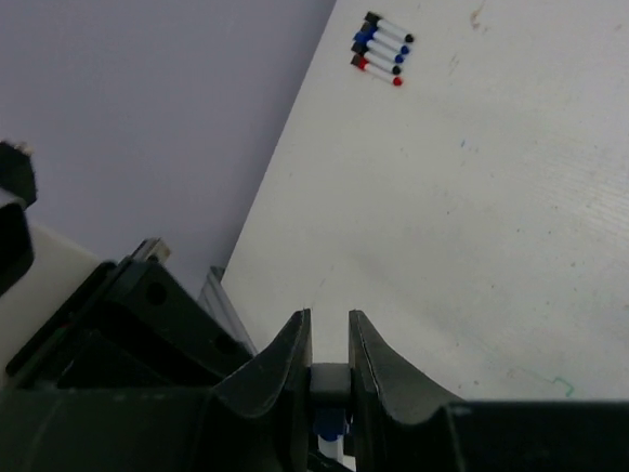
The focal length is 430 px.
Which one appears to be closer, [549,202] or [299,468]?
[299,468]

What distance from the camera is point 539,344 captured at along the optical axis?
0.28 m

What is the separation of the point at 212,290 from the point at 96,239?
0.20 metres

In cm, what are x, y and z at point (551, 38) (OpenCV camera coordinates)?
(18.7, -15.6, 32.8)

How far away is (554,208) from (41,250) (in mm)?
303

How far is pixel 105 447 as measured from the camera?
0.03 metres

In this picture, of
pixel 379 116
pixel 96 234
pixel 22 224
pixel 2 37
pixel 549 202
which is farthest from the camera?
pixel 96 234

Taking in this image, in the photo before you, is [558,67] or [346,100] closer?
[558,67]

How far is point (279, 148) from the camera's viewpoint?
2.219 feet

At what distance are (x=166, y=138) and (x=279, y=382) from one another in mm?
632

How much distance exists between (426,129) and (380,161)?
6.5 cm

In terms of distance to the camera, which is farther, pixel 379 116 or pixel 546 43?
pixel 379 116

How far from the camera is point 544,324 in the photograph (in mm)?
281

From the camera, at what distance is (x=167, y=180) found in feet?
2.23

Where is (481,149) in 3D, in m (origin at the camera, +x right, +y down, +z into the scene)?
(0.143, -0.074, 0.359)

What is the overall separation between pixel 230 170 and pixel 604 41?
1.796ft

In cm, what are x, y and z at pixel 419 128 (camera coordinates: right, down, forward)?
(10.6, -10.9, 42.8)

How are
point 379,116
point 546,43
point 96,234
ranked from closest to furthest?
point 546,43 → point 379,116 → point 96,234

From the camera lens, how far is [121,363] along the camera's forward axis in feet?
0.46

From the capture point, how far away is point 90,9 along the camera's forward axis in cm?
54.8

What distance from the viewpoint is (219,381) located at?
0.16 m

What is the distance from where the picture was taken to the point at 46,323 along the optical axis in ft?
0.47

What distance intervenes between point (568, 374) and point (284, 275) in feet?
1.24
